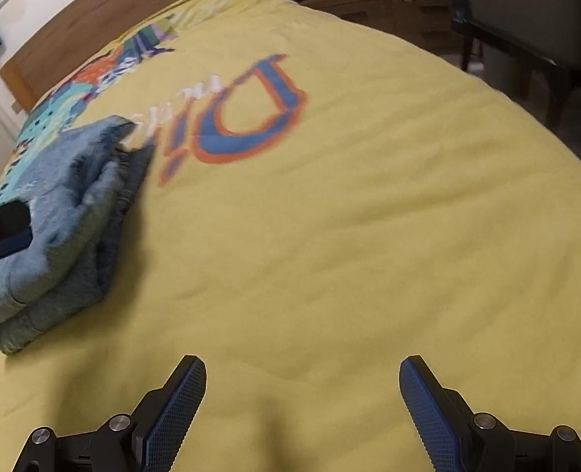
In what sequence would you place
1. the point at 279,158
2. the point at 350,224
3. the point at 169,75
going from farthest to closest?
the point at 169,75
the point at 279,158
the point at 350,224

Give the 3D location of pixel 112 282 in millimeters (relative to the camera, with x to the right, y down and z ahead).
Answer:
(-153, 35, 228)

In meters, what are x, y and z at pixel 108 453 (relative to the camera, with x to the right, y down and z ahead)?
(-0.049, 0.054, 0.054)

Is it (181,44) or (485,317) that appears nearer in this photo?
(485,317)

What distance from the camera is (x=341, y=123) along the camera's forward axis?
0.26m

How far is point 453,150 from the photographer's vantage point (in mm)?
208

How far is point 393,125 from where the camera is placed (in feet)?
0.79

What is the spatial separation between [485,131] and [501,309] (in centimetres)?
16.4

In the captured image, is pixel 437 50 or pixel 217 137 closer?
pixel 217 137

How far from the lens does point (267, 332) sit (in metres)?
0.16

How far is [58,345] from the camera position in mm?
210

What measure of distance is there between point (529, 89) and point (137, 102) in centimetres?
138.1

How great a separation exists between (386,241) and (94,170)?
10.92 inches

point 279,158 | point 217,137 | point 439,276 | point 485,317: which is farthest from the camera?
point 217,137

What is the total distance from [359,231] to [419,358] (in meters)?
0.10

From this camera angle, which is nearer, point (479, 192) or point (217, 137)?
point (479, 192)

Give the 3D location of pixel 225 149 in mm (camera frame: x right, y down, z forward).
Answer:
(-63, -85, 282)

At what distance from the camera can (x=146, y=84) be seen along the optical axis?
58.1 centimetres

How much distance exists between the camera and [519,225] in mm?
158

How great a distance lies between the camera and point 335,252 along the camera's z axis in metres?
0.18

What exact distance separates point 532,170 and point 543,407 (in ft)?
0.57

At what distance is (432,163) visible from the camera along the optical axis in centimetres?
20.4

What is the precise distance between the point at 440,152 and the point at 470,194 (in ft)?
0.15
